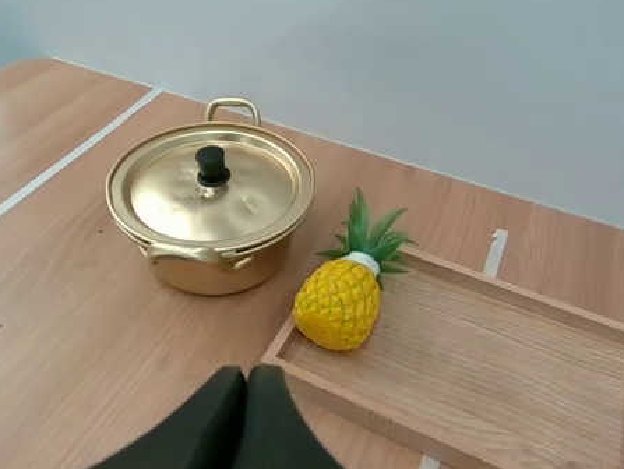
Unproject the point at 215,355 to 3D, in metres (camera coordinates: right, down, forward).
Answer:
(-0.074, 0.093, 0.413)

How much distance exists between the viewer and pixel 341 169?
0.588 m

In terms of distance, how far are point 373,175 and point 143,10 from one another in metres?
0.327

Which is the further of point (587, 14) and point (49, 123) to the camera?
point (49, 123)

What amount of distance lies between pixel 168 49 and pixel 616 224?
1.742 ft

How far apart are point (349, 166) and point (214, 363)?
27.7 cm

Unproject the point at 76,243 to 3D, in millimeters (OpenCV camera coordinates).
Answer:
(-216, 8, 492)

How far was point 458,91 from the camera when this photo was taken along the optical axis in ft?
1.712

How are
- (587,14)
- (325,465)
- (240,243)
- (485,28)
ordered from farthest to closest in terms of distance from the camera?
(485,28)
(587,14)
(240,243)
(325,465)

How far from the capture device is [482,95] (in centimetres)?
51.3

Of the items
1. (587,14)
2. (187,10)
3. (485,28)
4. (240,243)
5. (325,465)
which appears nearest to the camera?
(325,465)

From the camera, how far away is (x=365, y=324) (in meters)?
0.381

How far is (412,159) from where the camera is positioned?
595 millimetres

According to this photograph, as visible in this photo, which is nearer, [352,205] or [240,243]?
[240,243]

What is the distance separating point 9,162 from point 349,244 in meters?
0.392

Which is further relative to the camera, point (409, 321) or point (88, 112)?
point (88, 112)

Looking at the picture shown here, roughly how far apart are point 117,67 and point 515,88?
0.491 m

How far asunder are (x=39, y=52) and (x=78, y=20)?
0.367 ft

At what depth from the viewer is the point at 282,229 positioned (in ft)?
1.346

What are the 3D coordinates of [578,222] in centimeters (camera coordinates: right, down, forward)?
(26.7, -1.2, 54.1)

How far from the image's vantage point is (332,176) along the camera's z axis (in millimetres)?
579

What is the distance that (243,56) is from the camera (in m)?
0.604

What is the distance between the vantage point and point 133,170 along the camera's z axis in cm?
45.8
